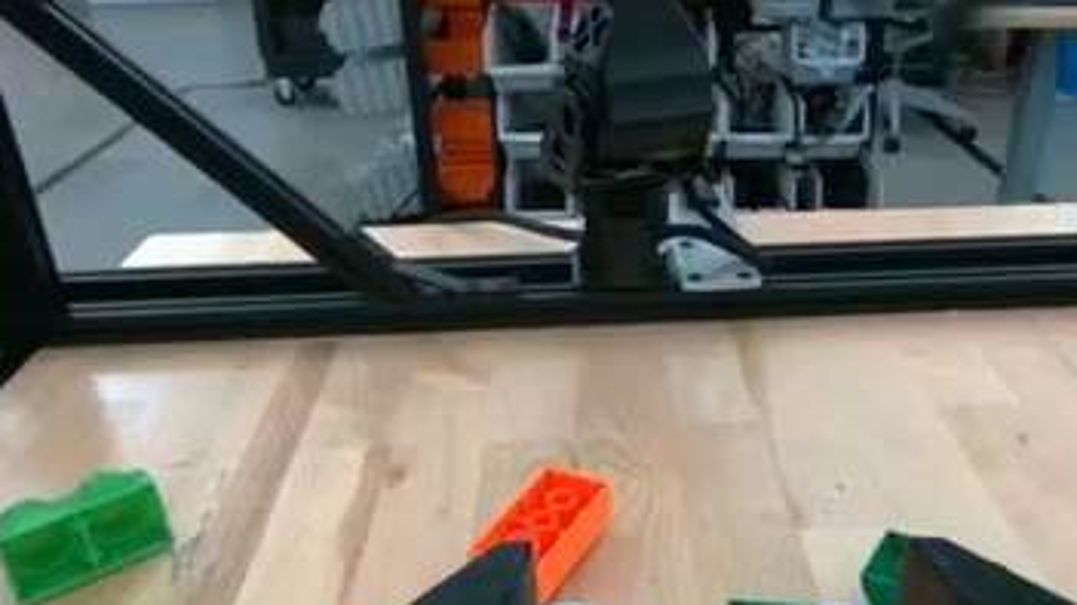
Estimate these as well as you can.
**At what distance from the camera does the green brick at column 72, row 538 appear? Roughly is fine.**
Approximately 40 cm.

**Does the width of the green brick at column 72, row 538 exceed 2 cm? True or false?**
true

